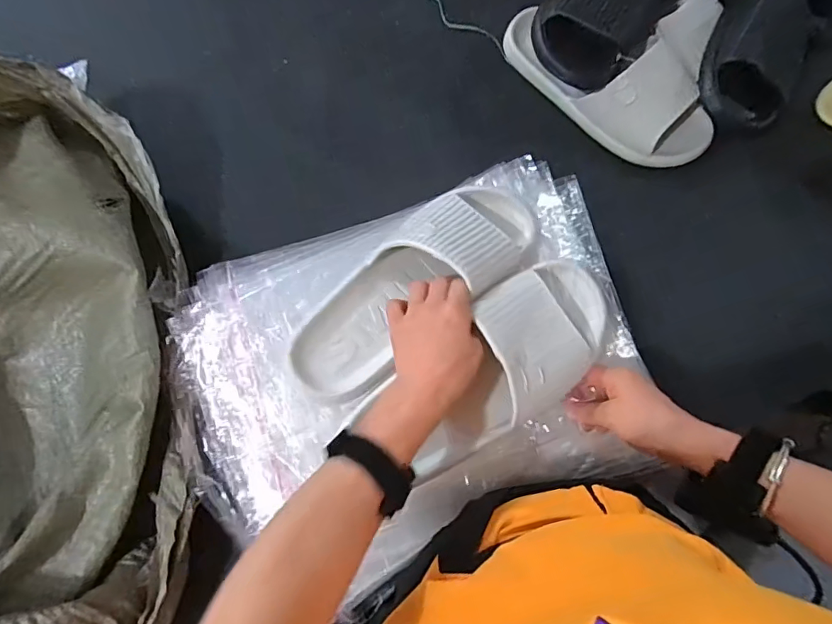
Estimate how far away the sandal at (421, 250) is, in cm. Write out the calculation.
Opposite edges: (298, 378), (518, 199)
True size ≈ 26.8 cm
Apparent size = √((518 − 298)² + (378 − 199)²) = 284 px
Focal length ≈ 490 px
Depth = focal length × true size ÷ apparent size = 490 × 26.8 ÷ 284 = 46.2 cm
